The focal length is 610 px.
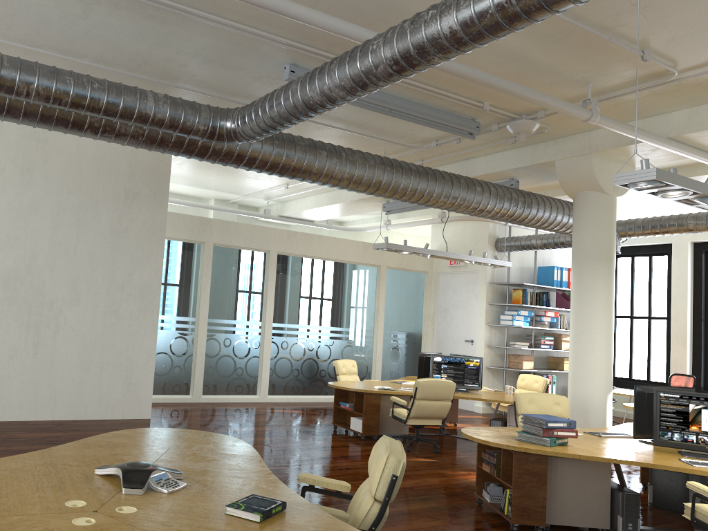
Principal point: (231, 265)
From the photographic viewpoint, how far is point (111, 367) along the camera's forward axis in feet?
30.1

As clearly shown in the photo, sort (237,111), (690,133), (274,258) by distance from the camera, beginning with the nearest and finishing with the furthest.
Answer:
(237,111) → (690,133) → (274,258)

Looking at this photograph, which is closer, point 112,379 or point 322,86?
point 322,86

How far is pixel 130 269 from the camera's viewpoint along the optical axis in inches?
369

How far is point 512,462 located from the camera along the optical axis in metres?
5.55

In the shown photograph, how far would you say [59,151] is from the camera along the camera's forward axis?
8.93 metres

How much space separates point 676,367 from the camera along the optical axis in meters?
13.1

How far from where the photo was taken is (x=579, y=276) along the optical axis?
832 centimetres

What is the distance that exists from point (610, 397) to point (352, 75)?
249 inches

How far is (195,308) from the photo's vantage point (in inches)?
458

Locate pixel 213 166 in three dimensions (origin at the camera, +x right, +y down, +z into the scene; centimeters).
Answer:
(-33, -187, 1153)

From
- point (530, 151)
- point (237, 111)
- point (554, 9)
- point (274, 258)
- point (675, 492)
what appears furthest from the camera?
point (274, 258)

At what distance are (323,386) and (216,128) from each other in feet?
27.3

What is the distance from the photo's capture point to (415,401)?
27.1 feet

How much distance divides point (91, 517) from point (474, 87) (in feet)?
20.5

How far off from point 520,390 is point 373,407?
3.57 m

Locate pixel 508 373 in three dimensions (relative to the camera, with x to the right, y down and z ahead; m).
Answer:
(6.04, 2.36, 13.38)

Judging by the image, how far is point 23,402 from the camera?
28.1 ft

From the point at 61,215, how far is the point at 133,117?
146 inches

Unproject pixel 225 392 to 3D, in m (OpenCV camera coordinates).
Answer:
(-0.13, 2.46, 11.88)

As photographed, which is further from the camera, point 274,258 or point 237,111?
point 274,258

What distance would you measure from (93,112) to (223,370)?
24.1ft
